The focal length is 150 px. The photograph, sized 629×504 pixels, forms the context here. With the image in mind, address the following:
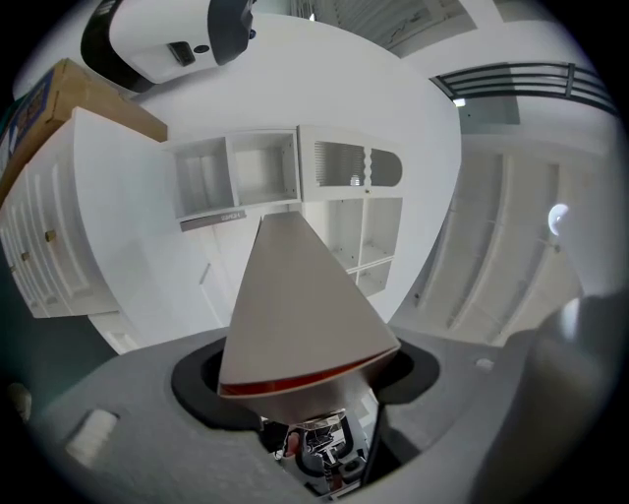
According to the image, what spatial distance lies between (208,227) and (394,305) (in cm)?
221.4

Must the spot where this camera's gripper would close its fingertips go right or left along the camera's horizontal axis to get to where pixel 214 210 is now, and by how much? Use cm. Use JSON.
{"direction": "left", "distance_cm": 39.5}

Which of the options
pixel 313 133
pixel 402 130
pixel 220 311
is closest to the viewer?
pixel 313 133

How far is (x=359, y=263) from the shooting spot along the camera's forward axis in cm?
86.7

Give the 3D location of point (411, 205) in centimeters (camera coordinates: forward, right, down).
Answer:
(122.2, 92.5, -43.2)

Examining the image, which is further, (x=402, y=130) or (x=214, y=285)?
(x=402, y=130)

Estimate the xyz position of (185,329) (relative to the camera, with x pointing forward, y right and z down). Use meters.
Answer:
(0.384, -0.445, 0.273)

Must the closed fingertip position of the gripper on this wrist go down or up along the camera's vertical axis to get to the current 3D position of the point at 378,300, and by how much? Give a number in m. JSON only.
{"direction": "down", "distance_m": 0.520}

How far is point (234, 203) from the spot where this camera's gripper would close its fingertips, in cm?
56.8

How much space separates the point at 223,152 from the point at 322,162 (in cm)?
47.8

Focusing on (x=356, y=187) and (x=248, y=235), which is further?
(x=248, y=235)

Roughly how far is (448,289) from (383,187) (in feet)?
18.219

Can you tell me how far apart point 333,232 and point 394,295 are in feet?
4.403

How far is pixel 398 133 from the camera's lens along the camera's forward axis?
2.947 ft

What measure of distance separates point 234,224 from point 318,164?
538mm

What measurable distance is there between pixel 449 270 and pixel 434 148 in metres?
4.556

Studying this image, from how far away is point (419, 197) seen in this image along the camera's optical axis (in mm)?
1241

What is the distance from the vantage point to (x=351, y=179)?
634 mm

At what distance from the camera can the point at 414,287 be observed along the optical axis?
4.740 metres

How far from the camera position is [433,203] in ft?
4.590

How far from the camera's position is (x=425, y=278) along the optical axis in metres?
4.659

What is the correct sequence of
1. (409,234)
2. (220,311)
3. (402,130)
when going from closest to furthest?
(220,311), (402,130), (409,234)

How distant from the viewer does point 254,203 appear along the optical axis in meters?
0.559

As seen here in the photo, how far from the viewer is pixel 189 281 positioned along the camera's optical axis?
19.71 inches

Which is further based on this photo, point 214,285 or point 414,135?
point 414,135

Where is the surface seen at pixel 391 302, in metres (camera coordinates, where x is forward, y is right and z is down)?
(1.756, 1.025, 0.679)

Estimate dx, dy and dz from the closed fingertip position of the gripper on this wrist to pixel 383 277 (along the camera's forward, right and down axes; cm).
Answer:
(98.0, 54.4, 15.2)
